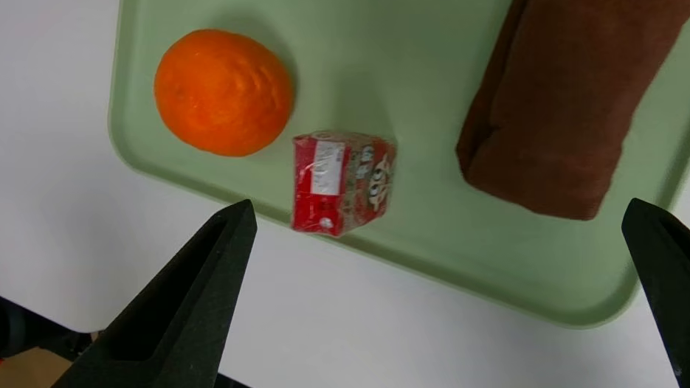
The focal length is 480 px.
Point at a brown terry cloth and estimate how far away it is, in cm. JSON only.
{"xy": [597, 17], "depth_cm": 21.0}
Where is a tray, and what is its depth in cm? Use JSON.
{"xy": [381, 32], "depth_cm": 29.7}
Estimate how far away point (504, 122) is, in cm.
23.2
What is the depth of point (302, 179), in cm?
22.6
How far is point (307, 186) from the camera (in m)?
0.227
